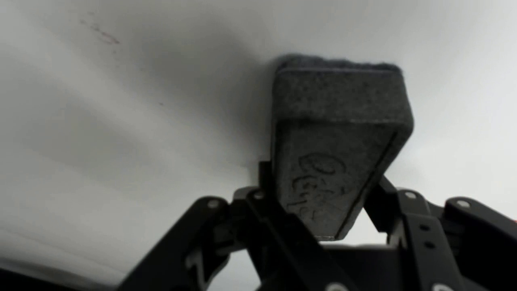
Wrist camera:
Question: Can you estimate how wide the eraser actually is? A rough figure will do.
Answer: About 5 cm.

